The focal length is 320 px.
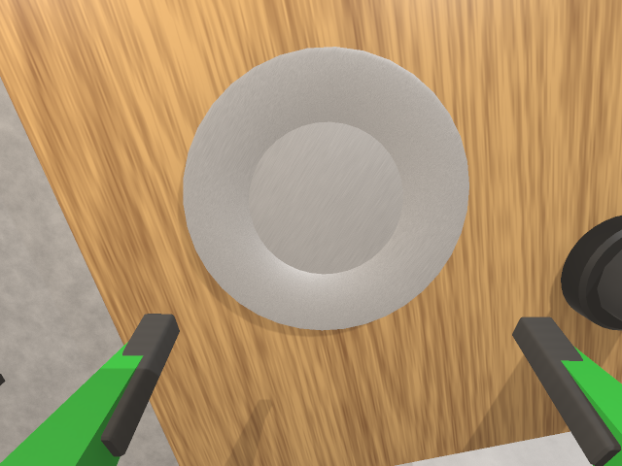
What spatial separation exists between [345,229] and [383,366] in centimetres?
12.9

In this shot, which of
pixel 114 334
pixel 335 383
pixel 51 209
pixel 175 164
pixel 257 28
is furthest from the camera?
pixel 114 334

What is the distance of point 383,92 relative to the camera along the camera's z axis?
0.200 metres

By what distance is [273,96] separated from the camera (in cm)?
19.9

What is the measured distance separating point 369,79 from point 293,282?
14.6 cm

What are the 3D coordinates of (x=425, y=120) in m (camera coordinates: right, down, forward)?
(0.073, -0.071, 0.205)

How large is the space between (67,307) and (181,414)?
3.368 feet

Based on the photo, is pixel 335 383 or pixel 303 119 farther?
pixel 335 383

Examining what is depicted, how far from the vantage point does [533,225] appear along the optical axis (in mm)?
242

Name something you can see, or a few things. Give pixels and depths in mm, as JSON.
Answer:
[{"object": "plate", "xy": [326, 188], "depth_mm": 224}]

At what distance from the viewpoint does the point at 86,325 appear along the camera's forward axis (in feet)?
3.511

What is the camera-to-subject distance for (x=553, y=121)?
22.0 cm

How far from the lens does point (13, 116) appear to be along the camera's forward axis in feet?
2.876

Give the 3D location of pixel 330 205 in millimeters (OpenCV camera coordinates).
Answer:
(14, -20, 228)

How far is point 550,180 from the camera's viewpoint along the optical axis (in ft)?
0.762

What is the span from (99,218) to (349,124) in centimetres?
18.7

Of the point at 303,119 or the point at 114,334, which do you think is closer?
the point at 303,119

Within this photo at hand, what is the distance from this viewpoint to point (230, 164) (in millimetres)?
211
